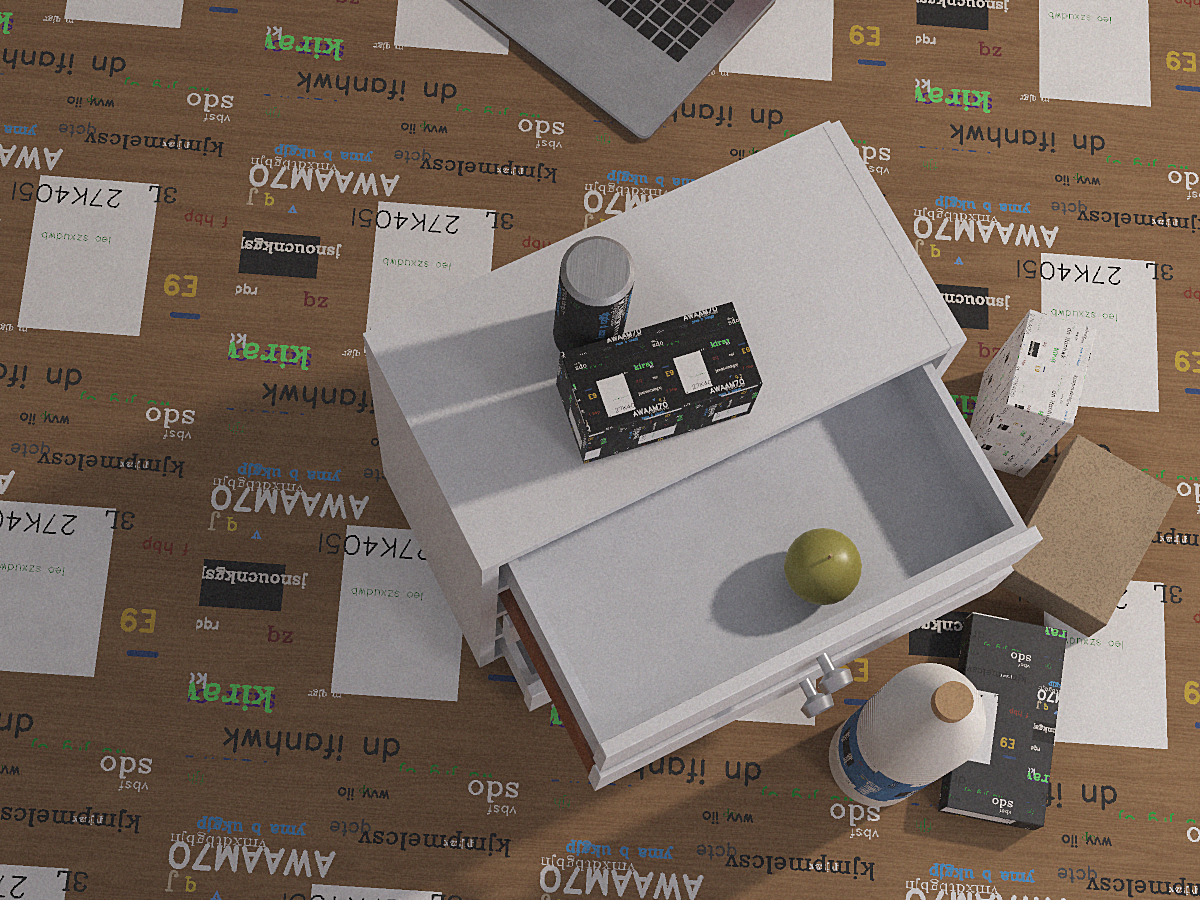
**Question:** What is the distance between the camera and the bottle at (907, 735)?
A) 159cm
B) 224cm
**Answer:** A

**Question:** the spot at (6, 185) further than 400cm from cam
A) Yes
B) No
**Answer:** B

**Question:** Which has more distance from the camera: the spot at (711, 342) or the spot at (528, 39)?
A) the spot at (528, 39)
B) the spot at (711, 342)
**Answer:** A

**Question:** Tell me the distance from the viewpoint to the box at (1031, 391).
A) 274cm
B) 177cm
C) 423cm
D) 115cm
**Answer:** B

**Question:** Quick one: depth of the spot at (678, 68)?
A) 1159cm
B) 647cm
C) 202cm
D) 361cm
**Answer:** C

